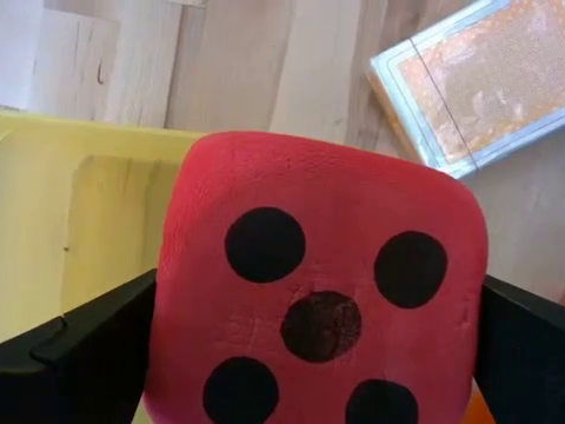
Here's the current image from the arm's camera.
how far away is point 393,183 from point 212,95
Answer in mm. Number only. 141
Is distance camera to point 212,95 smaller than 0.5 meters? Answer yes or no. Yes.
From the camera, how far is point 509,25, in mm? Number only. 168
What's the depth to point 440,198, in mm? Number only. 79
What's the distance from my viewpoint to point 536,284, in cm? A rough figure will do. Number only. 19
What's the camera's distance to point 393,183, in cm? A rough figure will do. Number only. 8
